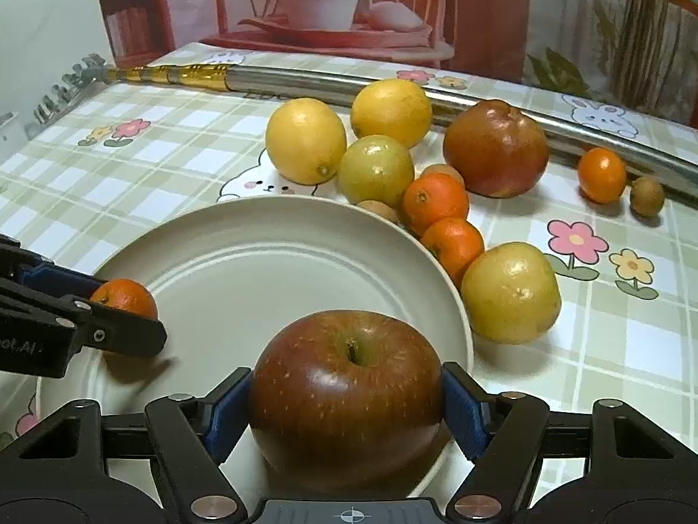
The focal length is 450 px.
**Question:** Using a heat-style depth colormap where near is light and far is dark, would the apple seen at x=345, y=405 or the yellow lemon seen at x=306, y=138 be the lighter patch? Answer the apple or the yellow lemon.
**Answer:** The apple.

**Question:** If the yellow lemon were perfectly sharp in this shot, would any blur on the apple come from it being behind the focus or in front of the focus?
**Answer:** In front of the focus.

